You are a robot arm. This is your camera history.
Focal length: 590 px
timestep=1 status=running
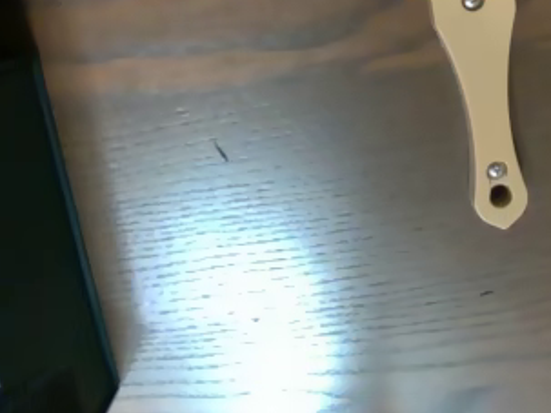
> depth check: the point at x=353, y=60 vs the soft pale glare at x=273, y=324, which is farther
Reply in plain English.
My answer is the soft pale glare at x=273, y=324.
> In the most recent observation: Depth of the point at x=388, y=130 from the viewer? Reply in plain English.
That's 10.6 inches.
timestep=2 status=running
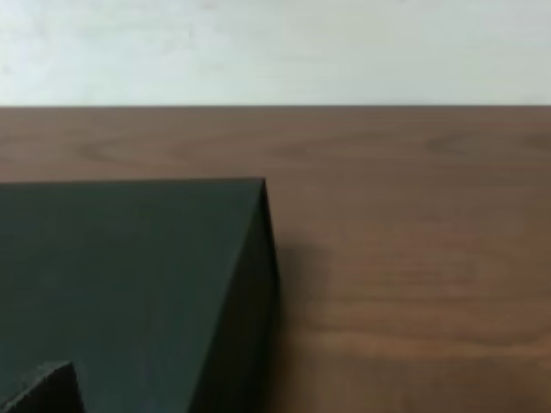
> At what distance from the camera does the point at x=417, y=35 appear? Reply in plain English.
I'd say 21.9 inches.
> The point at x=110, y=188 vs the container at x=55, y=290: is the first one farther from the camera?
yes
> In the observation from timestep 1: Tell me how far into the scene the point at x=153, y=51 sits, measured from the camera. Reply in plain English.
10.6 inches.
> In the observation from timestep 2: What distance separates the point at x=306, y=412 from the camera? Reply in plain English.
11.6 inches or so.
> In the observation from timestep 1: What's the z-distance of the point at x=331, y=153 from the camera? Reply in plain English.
That's 10.9 inches.
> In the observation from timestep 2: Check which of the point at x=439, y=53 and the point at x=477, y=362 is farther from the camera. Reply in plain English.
The point at x=439, y=53 is further away.
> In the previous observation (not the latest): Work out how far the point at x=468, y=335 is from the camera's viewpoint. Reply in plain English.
Looks like 12.0 inches.
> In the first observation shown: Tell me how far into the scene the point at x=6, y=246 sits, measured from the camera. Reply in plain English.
About 10.0 inches.
